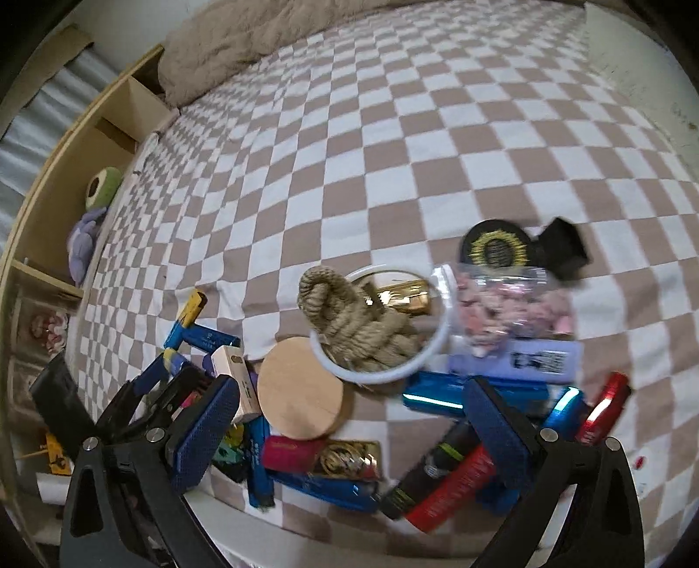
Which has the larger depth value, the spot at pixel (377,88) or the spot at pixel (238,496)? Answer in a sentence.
Of the pair the spot at pixel (377,88) and the spot at pixel (238,496), the one farther out is the spot at pixel (377,88).
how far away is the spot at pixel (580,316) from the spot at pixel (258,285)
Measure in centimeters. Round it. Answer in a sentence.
The Euclidean distance from the spot at pixel (258,285) to the spot at pixel (580,316) measures 24 centimeters.
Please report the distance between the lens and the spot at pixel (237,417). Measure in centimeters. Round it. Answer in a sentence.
The range from the camera to the spot at pixel (237,417) is 16 centimeters.
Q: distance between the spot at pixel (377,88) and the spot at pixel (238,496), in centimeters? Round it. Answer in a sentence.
Taking depth into account, the spot at pixel (377,88) and the spot at pixel (238,496) are 44 centimeters apart.
